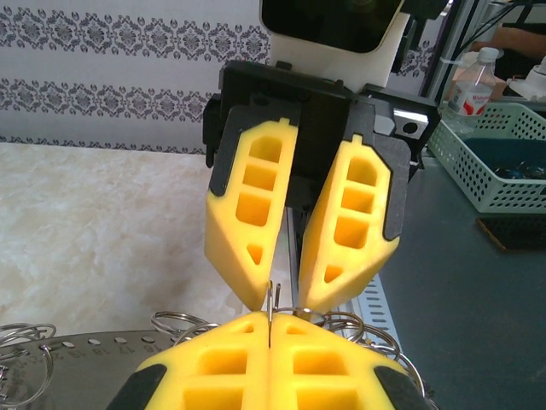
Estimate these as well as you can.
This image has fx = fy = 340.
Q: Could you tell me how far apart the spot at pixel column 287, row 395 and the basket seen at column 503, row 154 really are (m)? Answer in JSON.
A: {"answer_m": 0.827}
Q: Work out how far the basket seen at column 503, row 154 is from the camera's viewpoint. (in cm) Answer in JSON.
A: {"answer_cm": 70.1}
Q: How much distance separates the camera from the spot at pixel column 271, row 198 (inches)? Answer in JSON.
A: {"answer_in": 4.4}
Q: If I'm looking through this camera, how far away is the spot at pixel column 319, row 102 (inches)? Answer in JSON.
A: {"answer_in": 5.4}
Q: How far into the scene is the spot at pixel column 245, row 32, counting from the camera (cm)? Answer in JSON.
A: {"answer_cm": 62.1}
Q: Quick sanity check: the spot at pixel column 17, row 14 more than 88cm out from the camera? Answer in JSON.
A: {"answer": false}
